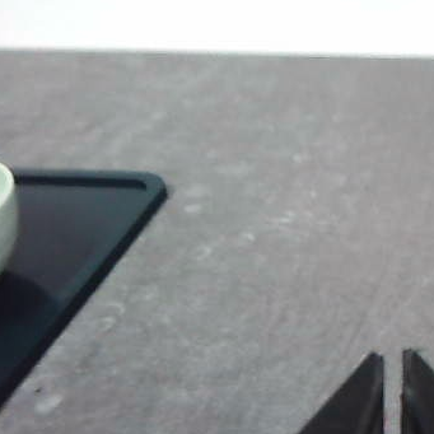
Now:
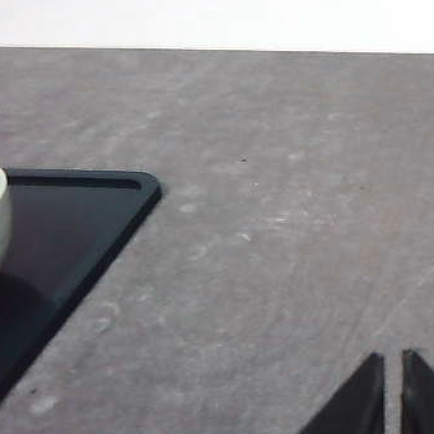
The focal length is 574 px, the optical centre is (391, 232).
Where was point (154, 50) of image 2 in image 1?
[160, 52]
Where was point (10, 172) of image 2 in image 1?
[18, 172]
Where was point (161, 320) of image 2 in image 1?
[165, 319]
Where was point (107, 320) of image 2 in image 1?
[112, 319]
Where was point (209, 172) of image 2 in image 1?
[214, 173]
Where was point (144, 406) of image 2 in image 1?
[148, 405]
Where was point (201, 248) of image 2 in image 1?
[206, 249]
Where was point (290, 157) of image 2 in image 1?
[295, 158]
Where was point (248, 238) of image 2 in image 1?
[253, 238]
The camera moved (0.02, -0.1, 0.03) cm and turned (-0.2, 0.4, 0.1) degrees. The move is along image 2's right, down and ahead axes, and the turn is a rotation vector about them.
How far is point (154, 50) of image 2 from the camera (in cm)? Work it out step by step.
Match in image 1: (160, 52)
Lens distortion: small
With the camera's turn undone = (160, 52) rotated by (0.2, -0.4, -0.1) degrees = (155, 50)
Shift in x = 155 − 154 = 1 px, too small to triangulate
Estimated depth ≈ 71.2 cm
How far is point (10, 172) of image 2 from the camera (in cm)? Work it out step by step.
Match in image 1: (18, 172)
Lens distortion: small
With the camera's turn undone = (18, 172) rotated by (0.2, -0.4, -0.1) degrees = (12, 170)
Shift in x = 12 − 10 = 2 px, too small to triangulate
Estimated depth ≈ 43.2 cm
